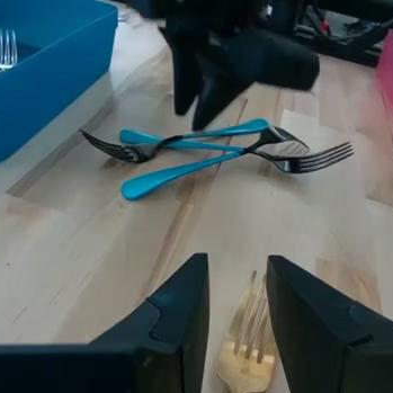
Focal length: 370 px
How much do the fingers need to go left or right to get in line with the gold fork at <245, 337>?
1.1 cm right
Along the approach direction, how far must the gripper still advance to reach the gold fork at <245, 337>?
about 6.6 cm
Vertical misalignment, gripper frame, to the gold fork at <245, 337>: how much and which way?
8.0 cm down
